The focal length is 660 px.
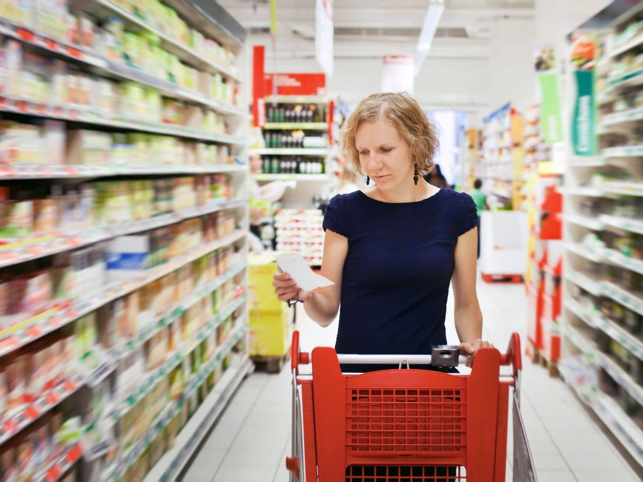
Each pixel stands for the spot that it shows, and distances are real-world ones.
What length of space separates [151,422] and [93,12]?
79.8 inches

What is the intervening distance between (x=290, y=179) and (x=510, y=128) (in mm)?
4679

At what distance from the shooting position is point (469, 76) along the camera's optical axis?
2108 cm

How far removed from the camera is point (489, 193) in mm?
16727

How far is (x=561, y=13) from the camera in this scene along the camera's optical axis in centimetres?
713

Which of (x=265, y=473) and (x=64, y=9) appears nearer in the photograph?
(x=64, y=9)

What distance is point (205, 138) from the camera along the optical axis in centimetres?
447

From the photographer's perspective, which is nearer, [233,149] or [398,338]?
[398,338]

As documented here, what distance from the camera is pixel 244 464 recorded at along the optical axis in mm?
3930

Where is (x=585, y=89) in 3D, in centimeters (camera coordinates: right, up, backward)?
(189, 108, -472)

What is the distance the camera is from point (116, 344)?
115 inches

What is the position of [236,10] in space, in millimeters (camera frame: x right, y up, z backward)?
(-1760, 4779, -13782)

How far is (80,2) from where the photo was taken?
2.81 metres

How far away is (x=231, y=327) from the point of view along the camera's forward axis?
5.32 meters

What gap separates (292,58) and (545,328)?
15.0 meters

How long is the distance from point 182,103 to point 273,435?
7.42ft

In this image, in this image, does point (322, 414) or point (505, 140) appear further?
point (505, 140)

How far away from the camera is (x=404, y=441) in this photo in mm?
1641

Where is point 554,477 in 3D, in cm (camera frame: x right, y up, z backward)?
(131, -134, -373)

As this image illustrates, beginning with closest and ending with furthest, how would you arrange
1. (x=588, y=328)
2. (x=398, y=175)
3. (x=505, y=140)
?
(x=398, y=175) → (x=588, y=328) → (x=505, y=140)

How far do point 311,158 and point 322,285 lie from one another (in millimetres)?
9266

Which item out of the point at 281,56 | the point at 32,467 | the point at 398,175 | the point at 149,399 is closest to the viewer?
the point at 398,175

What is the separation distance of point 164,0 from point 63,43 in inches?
61.8
